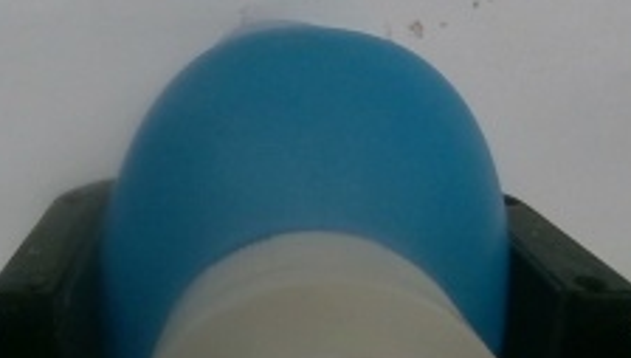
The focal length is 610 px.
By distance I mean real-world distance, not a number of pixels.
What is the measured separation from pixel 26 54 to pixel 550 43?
200mm

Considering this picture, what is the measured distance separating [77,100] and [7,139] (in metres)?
0.032

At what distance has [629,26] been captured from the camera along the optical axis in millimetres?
253

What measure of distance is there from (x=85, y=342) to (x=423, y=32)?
0.196m

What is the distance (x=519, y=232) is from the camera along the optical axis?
0.307 ft

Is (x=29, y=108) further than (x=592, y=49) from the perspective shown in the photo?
No

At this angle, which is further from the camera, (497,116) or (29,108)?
(497,116)

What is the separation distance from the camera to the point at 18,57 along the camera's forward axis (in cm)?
21.7

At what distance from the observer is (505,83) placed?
0.823 feet

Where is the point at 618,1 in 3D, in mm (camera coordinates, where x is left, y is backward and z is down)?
(-113, -251, -67)

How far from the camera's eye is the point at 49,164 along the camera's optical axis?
0.741 ft

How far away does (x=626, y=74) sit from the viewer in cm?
25.7

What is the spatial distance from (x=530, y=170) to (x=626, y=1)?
72mm

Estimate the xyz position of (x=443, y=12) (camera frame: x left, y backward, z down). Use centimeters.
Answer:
(-4.7, -24.2, -6.3)

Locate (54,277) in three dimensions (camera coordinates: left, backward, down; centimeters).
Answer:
(3.1, -7.0, 1.2)

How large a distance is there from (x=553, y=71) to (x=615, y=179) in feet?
0.166

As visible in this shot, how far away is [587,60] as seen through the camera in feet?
0.832

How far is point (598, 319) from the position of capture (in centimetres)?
7.7

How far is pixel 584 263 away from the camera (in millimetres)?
85

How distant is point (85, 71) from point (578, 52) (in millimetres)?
189
